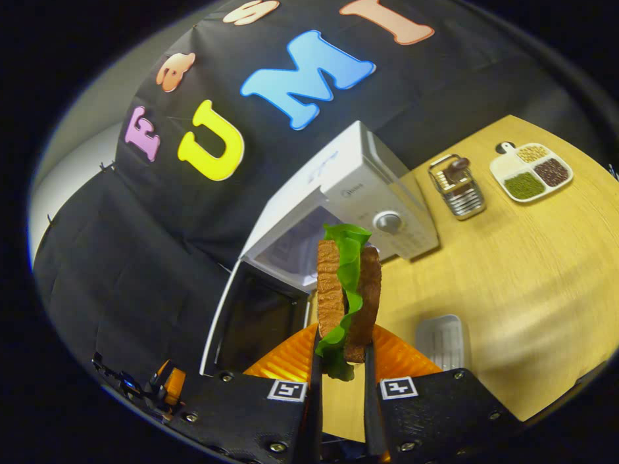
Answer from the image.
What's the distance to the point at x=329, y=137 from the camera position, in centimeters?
approx. 54.1 centimeters
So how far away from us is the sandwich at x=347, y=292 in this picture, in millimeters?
approx. 105 millimeters
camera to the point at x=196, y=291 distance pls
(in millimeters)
approx. 1006 millimeters
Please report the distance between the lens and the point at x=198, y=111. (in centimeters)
approx. 52.5 centimeters
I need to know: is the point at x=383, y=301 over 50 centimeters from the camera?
nope
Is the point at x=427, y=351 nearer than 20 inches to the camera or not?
yep
